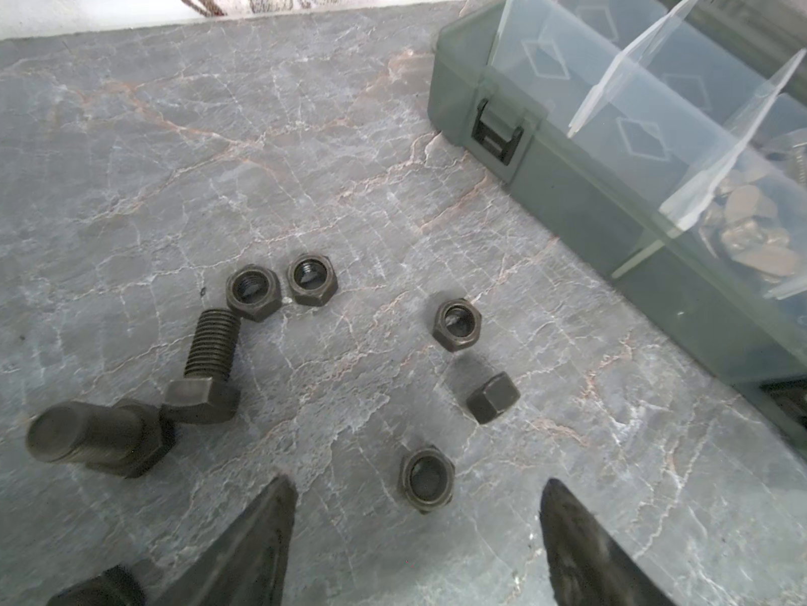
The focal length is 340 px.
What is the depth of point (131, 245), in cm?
16.0
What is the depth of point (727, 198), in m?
0.179
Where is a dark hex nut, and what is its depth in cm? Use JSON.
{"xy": [459, 318], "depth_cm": 16.5}
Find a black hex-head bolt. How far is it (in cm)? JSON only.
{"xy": [119, 438], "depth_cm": 11.0}
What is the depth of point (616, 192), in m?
0.156
